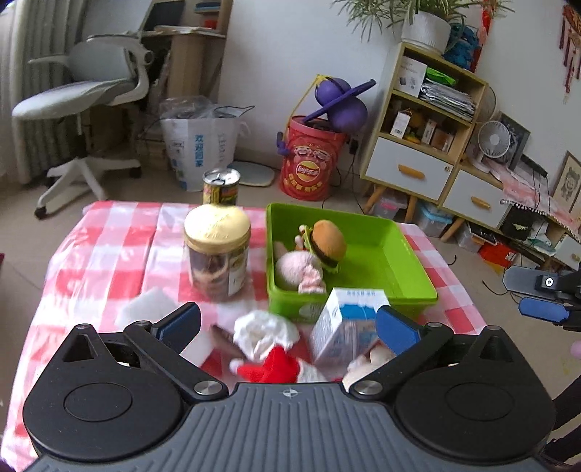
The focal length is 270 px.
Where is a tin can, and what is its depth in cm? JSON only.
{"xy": [222, 187], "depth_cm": 35.8}
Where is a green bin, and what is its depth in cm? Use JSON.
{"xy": [385, 261], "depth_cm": 50.2}
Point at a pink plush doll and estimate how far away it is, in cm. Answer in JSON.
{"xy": [301, 269], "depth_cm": 33.0}
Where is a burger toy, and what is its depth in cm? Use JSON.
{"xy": [327, 241], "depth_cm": 39.6}
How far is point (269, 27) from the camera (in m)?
0.984
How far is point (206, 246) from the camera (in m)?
0.299
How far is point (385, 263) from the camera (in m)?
0.497
